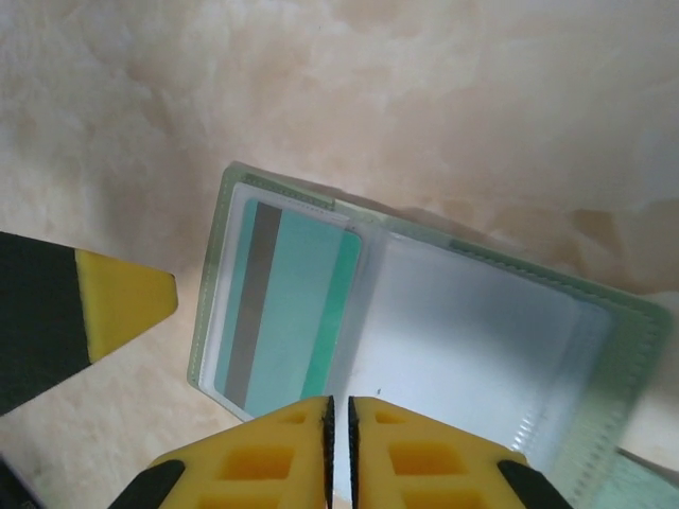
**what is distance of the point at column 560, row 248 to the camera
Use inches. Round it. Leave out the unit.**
4

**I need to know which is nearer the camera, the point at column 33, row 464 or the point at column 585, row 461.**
point at column 585, row 461

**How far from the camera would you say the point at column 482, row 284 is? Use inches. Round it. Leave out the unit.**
5

